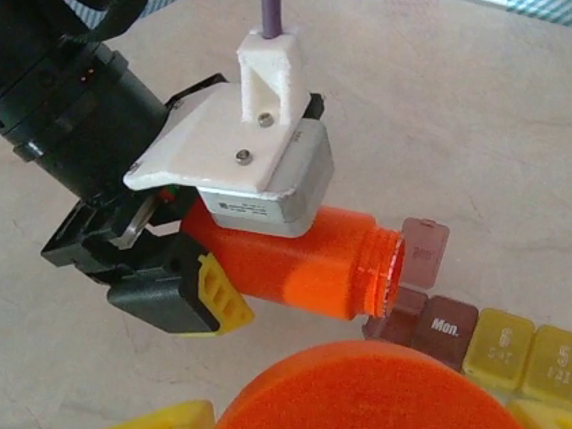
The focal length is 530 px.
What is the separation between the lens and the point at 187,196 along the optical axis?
9.13 inches

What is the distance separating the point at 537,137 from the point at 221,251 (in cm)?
28.5

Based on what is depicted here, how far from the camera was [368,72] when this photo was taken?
51.2 cm

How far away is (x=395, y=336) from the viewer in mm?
287

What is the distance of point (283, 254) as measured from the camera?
23.8 centimetres

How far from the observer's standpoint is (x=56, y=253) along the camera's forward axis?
9.27 inches

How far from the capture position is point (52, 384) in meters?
0.334

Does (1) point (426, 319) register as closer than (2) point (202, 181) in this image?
No

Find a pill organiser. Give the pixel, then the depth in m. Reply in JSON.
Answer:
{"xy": [510, 355], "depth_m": 0.260}

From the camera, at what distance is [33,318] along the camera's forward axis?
37.5cm

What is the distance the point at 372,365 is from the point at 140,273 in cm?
18.1

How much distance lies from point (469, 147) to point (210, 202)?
0.276m

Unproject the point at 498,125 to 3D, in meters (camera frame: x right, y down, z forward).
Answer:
(0.172, -0.072, 0.422)

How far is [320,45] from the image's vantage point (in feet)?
1.851

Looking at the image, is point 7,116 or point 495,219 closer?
point 7,116

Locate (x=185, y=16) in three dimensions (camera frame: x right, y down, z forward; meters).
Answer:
(-0.124, -0.243, 0.674)

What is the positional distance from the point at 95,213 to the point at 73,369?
15.2 cm

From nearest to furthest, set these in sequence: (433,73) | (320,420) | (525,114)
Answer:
1. (320,420)
2. (525,114)
3. (433,73)
